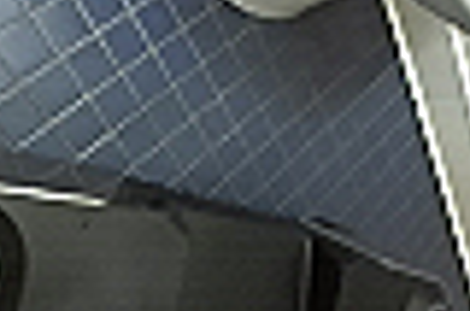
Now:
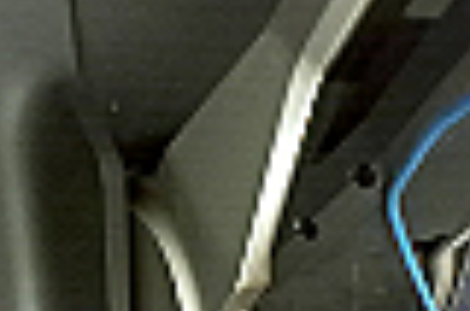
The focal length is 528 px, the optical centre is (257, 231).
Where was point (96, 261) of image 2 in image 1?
out of view
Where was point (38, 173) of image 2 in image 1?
out of view
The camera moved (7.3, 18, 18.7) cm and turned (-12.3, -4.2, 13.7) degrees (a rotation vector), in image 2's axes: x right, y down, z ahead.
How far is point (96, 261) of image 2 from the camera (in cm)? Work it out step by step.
In image 1: out of view, so can't triangulate
Depth by eye ≈ 25.1 cm
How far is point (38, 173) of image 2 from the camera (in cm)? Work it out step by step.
In image 1: out of view, so can't triangulate
Depth by eye ≈ 25.1 cm
